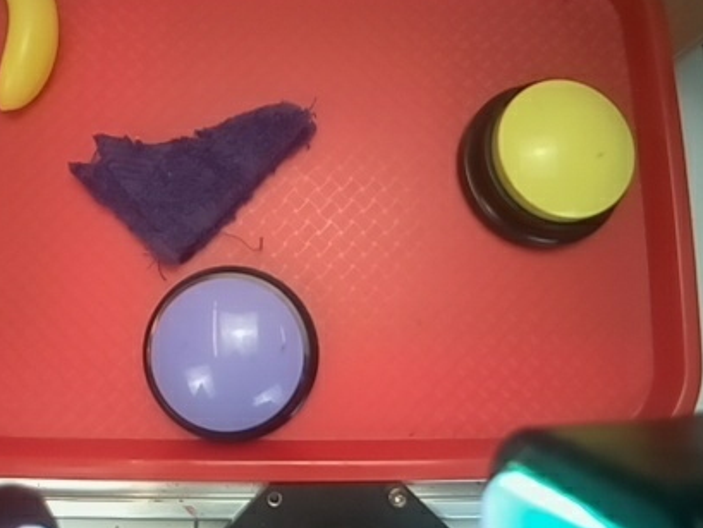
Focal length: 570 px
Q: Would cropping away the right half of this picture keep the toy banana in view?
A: yes
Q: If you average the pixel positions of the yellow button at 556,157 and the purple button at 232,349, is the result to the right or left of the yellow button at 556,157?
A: left
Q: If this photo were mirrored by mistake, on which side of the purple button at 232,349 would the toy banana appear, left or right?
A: right
